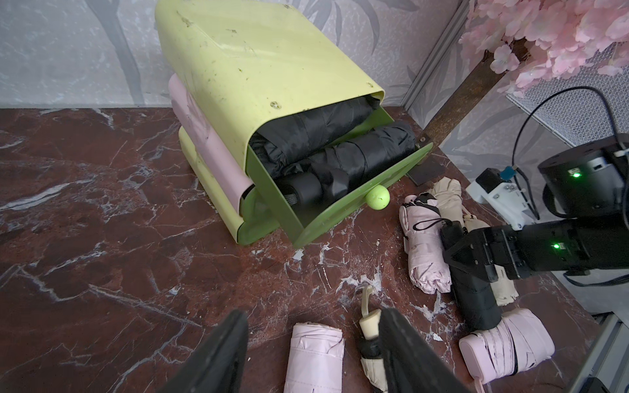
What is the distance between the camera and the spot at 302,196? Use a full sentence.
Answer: Along the camera's viewing axis, the spot at 302,196 is 17.8 cm out.
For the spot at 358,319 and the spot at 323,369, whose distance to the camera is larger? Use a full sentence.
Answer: Between the spot at 323,369 and the spot at 358,319, the one that lies farther from the camera is the spot at 358,319.
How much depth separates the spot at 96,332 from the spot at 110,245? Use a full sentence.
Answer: The depth offset of the spot at 110,245 relative to the spot at 96,332 is 5.0 cm.
